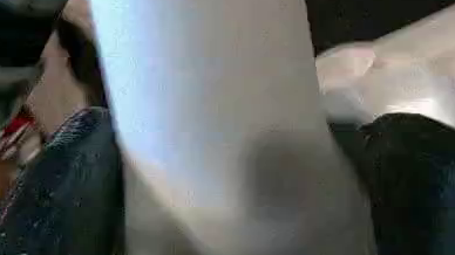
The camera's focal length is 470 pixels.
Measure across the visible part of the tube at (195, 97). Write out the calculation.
Physical span ≈ 3.8 cm
Edge pixels: (111, 111), (317, 78)
Span in the image = √((317 − 111)² + (111 − 78)²) = 209 px
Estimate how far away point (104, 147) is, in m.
0.082
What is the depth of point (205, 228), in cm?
7.9
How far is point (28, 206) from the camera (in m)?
0.066
